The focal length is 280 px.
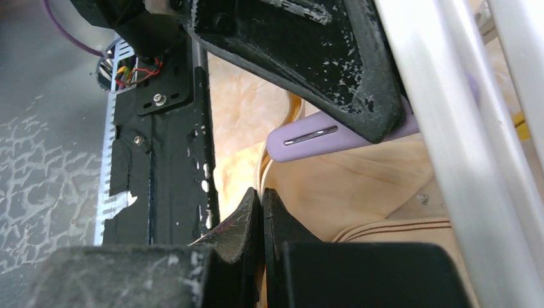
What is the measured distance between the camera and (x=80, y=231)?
0.911ft

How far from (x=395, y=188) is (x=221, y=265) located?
196mm

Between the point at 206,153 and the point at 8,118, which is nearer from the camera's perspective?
the point at 206,153

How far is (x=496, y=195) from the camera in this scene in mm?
57

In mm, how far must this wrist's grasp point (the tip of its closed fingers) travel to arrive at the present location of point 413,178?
124

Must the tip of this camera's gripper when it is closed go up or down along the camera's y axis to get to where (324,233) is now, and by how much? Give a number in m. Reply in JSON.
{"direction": "down", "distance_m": 0.038}

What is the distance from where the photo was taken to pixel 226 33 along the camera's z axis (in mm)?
104

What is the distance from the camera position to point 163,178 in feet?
0.905

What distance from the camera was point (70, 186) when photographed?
0.999 ft

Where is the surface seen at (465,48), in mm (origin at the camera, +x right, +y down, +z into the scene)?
(45, -25, 64)

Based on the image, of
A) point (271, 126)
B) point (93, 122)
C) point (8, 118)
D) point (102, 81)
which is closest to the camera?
point (271, 126)

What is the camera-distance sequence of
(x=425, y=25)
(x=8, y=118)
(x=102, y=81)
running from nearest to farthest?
(x=425, y=25) → (x=102, y=81) → (x=8, y=118)

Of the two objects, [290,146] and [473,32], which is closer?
[473,32]

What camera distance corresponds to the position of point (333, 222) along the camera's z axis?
0.210 m

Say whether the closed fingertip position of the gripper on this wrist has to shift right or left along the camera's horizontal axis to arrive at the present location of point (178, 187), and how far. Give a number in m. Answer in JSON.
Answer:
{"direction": "left", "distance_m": 0.087}

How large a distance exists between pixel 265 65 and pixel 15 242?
0.364 meters

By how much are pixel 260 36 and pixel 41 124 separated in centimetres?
39.9

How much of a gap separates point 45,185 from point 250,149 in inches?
10.00

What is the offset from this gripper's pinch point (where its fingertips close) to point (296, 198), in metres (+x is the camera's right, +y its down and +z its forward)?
(0.022, 0.013, 0.068)

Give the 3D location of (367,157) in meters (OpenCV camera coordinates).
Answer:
(0.075, 0.001, 0.219)

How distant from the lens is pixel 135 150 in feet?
0.970

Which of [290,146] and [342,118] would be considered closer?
[342,118]

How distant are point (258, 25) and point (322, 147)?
4.8 centimetres

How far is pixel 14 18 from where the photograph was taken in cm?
49.1

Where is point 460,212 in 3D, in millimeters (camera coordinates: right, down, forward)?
(42, 13, 61)

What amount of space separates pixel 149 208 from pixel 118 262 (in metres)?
0.255

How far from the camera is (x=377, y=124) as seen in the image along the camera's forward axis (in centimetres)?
7.4
